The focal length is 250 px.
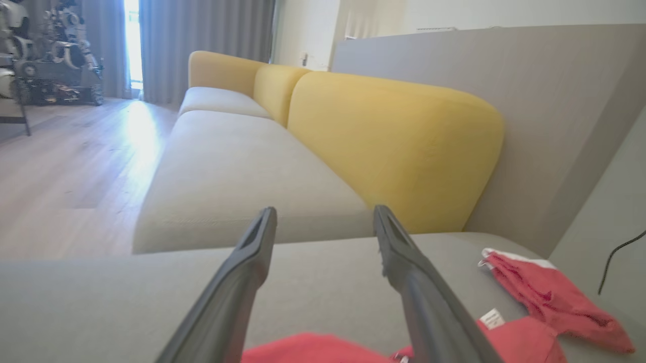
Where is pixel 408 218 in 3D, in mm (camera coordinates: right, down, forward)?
(233, 69, 674)

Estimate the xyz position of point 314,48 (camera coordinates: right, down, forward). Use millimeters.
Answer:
(-68, -1154, 1940)

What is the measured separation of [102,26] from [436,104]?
3574 mm

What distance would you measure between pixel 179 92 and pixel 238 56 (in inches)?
34.56

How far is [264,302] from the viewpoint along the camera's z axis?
291 mm

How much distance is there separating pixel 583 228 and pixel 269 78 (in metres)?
1.995

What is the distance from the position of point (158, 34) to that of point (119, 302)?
11.571 feet

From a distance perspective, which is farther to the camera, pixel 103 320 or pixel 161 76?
pixel 161 76

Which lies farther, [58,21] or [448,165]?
[58,21]

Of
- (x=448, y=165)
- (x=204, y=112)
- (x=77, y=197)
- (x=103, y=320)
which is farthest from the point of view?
(x=204, y=112)

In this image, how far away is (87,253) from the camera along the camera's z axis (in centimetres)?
75.3

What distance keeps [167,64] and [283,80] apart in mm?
2169

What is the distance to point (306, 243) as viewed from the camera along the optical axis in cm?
43.6

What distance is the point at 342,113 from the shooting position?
0.935 m

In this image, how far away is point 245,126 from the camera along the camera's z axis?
1132mm

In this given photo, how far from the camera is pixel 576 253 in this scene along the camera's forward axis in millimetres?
726

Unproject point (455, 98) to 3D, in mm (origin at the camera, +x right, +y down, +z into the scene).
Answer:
(327, -234, 601)

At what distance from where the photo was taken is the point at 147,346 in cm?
22.2

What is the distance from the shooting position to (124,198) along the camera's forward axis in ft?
3.510

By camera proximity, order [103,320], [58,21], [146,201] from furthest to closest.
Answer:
1. [58,21]
2. [146,201]
3. [103,320]

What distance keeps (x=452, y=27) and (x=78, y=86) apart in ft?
10.466

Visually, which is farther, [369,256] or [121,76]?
[121,76]

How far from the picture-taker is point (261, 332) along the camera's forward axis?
256 millimetres
